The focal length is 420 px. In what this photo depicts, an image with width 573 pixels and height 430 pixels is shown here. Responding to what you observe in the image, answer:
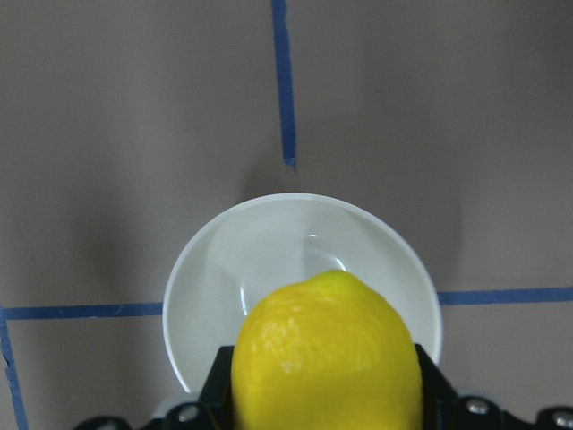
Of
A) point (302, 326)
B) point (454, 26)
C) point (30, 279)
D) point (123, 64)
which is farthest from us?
point (30, 279)

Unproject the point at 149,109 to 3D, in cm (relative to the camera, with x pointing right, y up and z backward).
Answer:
(-9.4, 7.3, -28.3)

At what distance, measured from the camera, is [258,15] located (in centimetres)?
26.3

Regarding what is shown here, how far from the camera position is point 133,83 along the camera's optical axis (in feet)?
0.920

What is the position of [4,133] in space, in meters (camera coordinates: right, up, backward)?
(-0.203, 0.060, -0.298)

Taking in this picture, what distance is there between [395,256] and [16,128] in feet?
0.906

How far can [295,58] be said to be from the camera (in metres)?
0.266

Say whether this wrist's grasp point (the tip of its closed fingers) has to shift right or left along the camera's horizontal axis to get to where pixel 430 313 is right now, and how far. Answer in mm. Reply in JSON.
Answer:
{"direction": "right", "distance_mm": 64}

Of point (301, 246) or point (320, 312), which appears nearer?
point (320, 312)

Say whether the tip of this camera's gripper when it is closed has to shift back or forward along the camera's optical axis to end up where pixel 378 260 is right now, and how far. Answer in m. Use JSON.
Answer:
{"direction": "forward", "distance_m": 0.108}

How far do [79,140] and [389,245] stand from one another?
224mm

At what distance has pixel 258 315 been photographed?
0.479 ft

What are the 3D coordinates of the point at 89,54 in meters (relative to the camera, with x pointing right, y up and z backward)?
(-0.133, 0.109, -0.279)

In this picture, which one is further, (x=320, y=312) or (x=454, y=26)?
(x=454, y=26)

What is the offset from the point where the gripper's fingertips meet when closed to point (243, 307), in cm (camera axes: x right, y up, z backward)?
(-4.3, -0.5, -12.7)

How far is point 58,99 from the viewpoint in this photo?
28.8cm

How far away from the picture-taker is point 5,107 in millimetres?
294

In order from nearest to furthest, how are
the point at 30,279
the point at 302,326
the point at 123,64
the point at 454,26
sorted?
the point at 302,326 < the point at 454,26 < the point at 123,64 < the point at 30,279

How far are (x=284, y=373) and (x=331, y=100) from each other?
0.190 m

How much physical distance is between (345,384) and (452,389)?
3.1 centimetres

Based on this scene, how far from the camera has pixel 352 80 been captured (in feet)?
0.869

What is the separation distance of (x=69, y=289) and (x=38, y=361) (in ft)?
0.230

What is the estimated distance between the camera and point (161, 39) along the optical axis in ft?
0.894

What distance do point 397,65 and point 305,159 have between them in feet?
0.270

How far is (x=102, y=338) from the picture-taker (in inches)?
12.65

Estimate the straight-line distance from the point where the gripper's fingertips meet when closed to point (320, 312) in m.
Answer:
0.034

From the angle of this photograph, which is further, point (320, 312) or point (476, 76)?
point (476, 76)
